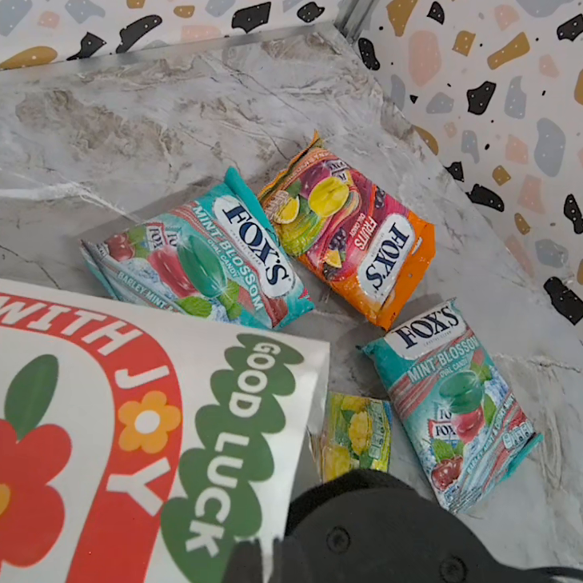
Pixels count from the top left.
(1) With x increasing rightward in the image, would sorting the list [the teal packet near <473, 436>, the orange packet near <356, 236>] by ascending x leave it unchanged?
A) yes B) no
Solution: B
(2) If x increases rightward in the image, is the image x of the teal packet near <473, 436> minus the image x of the orange packet near <356, 236> positive or negative?
A) positive B) negative
Solution: A
